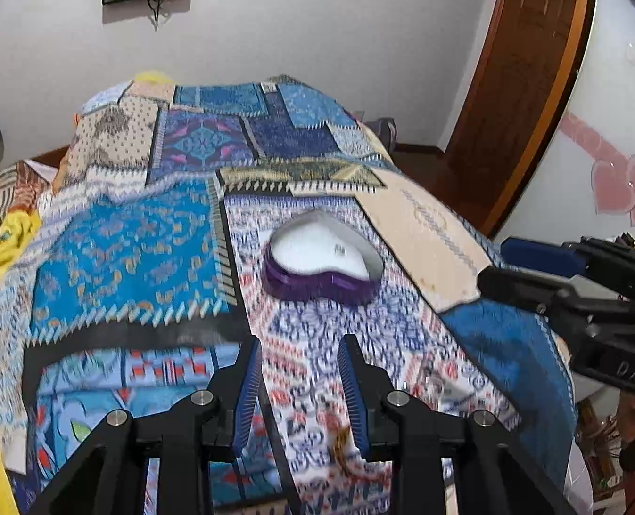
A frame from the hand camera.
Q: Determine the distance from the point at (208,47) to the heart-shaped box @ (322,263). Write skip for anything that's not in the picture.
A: 138.1 cm
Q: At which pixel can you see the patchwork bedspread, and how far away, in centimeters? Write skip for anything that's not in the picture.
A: (127,254), 23.3 cm
